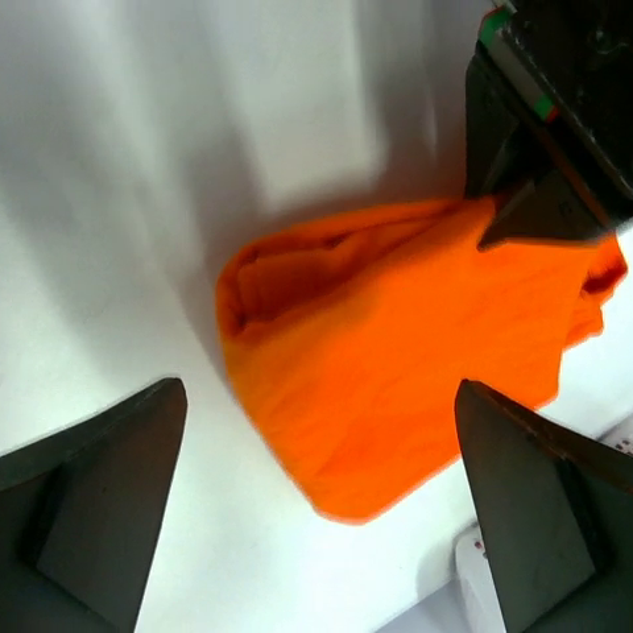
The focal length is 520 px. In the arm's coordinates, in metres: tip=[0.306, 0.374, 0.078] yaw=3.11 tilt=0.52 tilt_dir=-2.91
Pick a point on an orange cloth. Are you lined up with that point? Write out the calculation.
Orange cloth: at (356, 317)
Where the gripper would land: (239, 277)
Gap right in the image ≈ 0.041 m
Gap up in the image ≈ -0.026 m
Image right, in the arm's axes = (cos(yaw), sin(yaw)) = (cos(3.11), sin(3.11)) = (-1.000, 0.032)
Image up, in the arm's axes = (-sin(yaw), cos(yaw)) = (-0.032, -1.000)
Move = gap right × image right + gap up × image up = 0.041 × (-1.000, 0.032) + (-0.026) × (-0.032, -1.000) = (-0.040, 0.027) m
Goal = tip + move = (0.306, 0.374) + (-0.040, 0.027) = (0.266, 0.401) m
Length of the move = √((-0.040)² + 0.027²) = 0.048 m
Lined up (within 0.02 m)? 0.048 ≥ 0.02, so no
